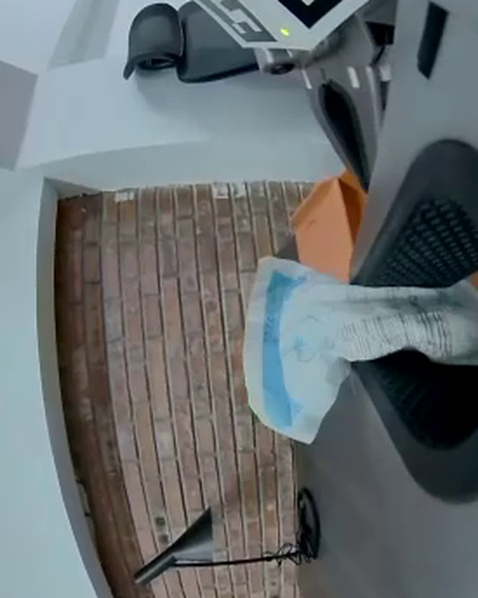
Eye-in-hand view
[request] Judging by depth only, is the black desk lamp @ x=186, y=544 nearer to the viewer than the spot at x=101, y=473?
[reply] Yes.
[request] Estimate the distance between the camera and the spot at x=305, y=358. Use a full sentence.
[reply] The distance from the camera to the spot at x=305, y=358 comes out to 3.9 inches.
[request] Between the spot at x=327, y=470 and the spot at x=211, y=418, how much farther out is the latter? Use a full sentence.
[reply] Relative to the camera, the spot at x=211, y=418 is deeper than the spot at x=327, y=470 by 7.8 inches.
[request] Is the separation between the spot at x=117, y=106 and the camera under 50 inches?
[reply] Yes.
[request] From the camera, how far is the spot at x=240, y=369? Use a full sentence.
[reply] From the viewpoint of this photo, the spot at x=240, y=369 is 30.5 inches away.
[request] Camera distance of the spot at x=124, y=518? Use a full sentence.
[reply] Relative to the camera, the spot at x=124, y=518 sits at a depth of 25.3 inches.
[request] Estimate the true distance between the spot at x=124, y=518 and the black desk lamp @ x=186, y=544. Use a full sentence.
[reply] The estimated distance from the black desk lamp @ x=186, y=544 to the spot at x=124, y=518 is 10.6 inches.
